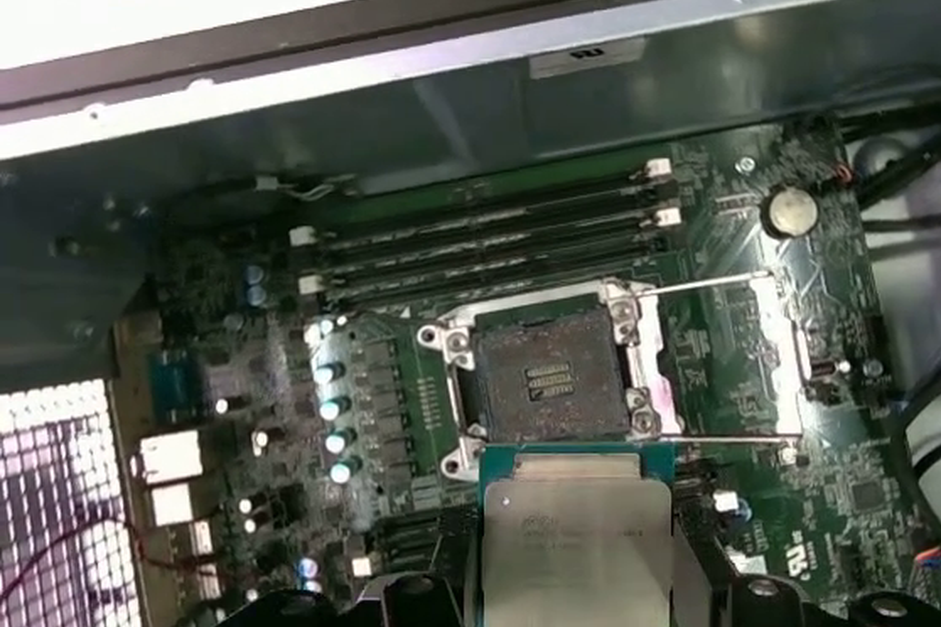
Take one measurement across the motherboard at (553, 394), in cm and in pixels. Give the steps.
True size ~ 29.4 cm
Endpoints: (163, 434), (888, 360)
Size in the image = sqrt((888 - 163)**2 + (434 - 360)**2) = 729 px
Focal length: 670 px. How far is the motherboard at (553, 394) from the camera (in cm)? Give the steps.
Distance = focal length * true size / size in the image = 670 * 29.4 / 729 = 27.0 cm
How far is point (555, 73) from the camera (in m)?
0.185
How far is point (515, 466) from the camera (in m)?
0.152
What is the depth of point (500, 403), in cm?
27.8
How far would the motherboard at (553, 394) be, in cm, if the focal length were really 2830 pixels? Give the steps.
Distance = focal length * true size / size in the image = 2830 * 29.4 / 729 = 114.1 cm
